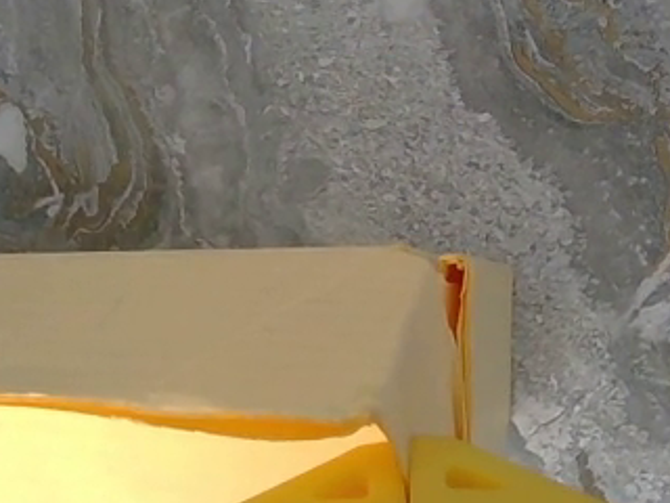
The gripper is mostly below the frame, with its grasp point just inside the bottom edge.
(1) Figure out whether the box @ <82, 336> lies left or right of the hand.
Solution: Left
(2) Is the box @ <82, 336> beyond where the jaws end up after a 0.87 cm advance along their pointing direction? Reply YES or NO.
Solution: YES
